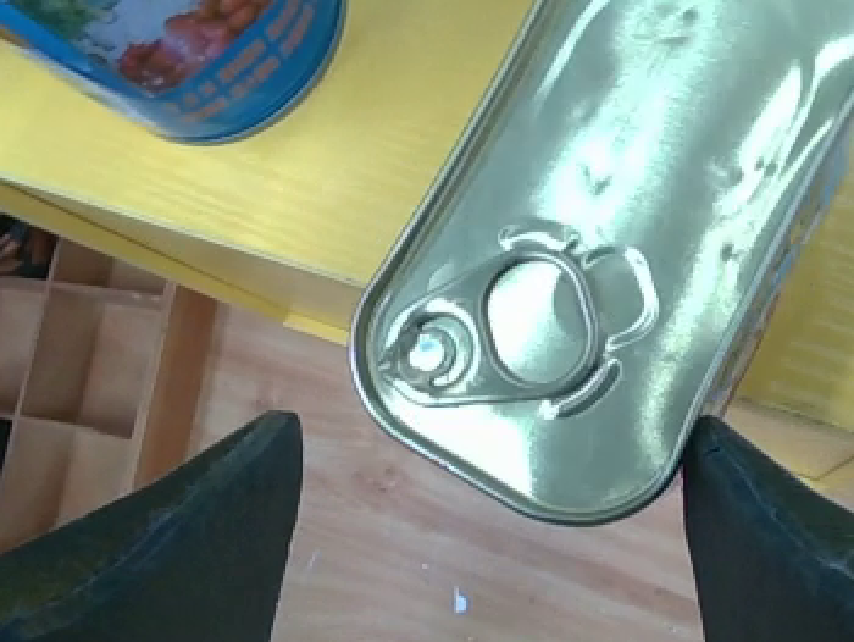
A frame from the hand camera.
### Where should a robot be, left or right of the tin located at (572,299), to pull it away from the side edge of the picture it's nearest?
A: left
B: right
A: left

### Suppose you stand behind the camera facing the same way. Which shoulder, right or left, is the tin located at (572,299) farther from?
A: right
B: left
B: left

